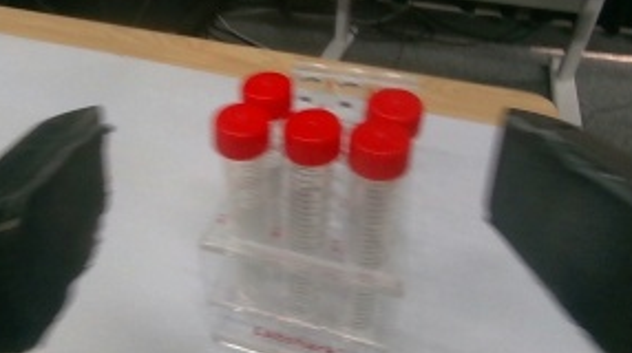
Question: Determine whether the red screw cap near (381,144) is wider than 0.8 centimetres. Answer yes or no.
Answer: yes

